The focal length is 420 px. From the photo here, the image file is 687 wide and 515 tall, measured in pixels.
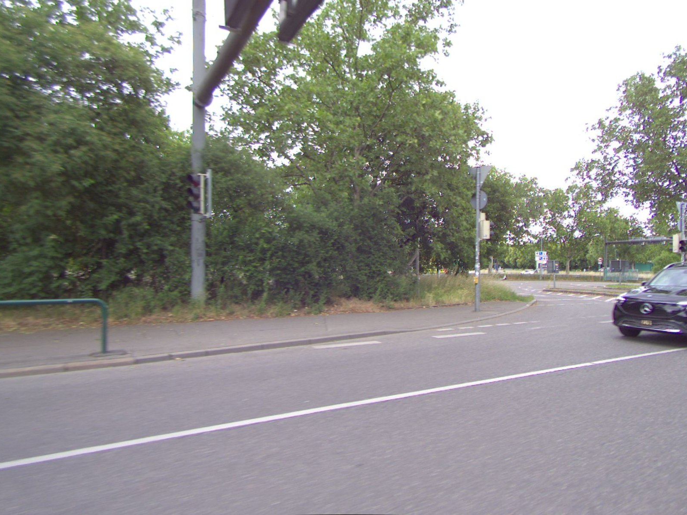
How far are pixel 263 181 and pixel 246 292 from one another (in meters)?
2.89

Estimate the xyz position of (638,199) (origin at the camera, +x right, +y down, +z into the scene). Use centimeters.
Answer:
(2358, -448, 3342)

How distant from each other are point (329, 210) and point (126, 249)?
557 centimetres

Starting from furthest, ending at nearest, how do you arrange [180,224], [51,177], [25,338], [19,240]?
[180,224] > [19,240] > [51,177] > [25,338]

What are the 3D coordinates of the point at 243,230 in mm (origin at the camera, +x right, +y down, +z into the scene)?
(-2676, -694, 11331)

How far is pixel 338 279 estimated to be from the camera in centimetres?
1336

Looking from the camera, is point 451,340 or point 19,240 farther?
point 19,240

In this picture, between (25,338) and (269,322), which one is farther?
(269,322)

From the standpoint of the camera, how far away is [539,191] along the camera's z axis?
53.8m

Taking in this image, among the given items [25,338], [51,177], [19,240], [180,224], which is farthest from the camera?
[180,224]

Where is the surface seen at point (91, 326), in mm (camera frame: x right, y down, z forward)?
(-5268, 1388, 8930)

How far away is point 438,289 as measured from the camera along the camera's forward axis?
17.0 m

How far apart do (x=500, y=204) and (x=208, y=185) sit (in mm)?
17840

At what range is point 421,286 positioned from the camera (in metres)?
17.8

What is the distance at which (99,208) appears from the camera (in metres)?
10.3

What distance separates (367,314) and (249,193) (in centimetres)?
445

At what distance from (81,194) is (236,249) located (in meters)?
3.77

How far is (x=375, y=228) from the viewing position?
1409 cm

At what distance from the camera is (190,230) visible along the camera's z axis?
39.7 ft

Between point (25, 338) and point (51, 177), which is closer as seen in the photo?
point (25, 338)

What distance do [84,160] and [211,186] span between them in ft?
9.62

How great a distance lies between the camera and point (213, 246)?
37.1 feet

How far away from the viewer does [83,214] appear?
971cm
